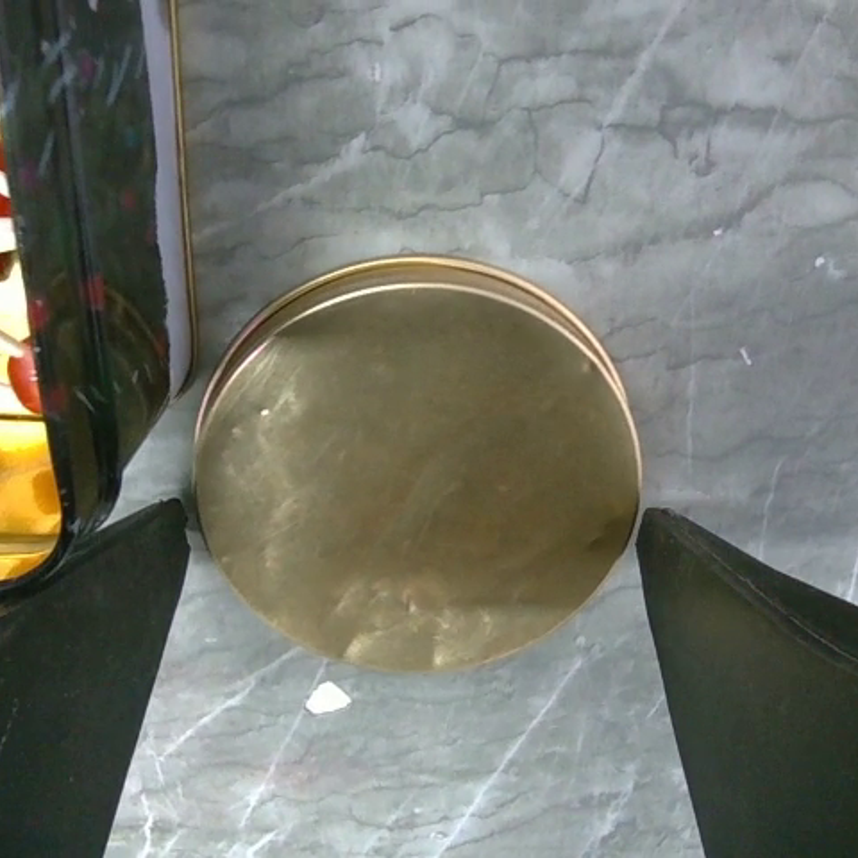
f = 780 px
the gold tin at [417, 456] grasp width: 8 centimeters
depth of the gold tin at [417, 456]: 14 centimeters
